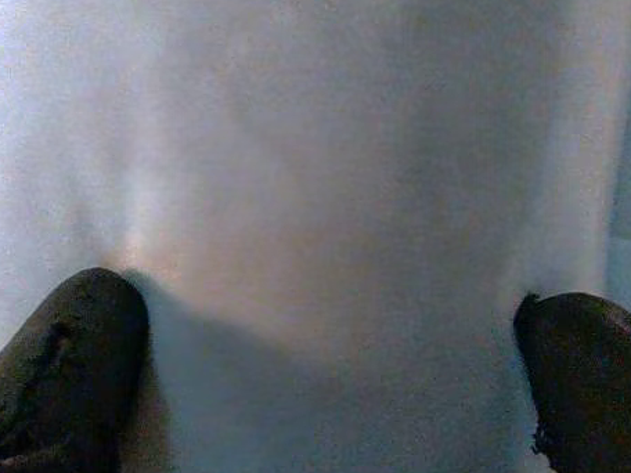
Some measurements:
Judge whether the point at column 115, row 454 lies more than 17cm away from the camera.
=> no
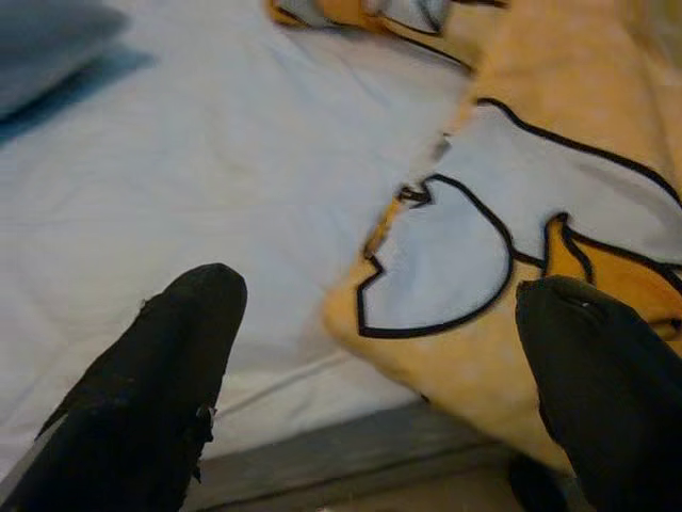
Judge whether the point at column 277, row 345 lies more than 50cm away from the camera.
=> no
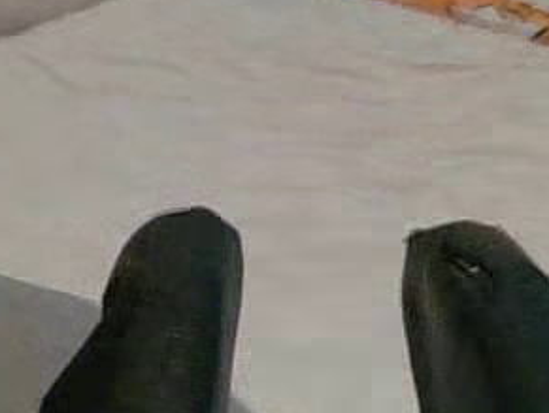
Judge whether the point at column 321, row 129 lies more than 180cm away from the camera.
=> no
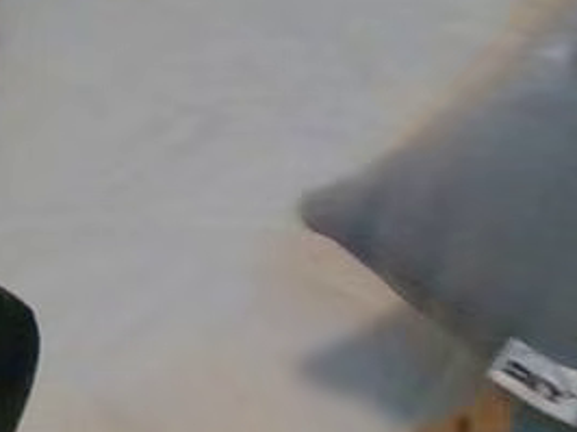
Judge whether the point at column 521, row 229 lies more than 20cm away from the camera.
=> yes
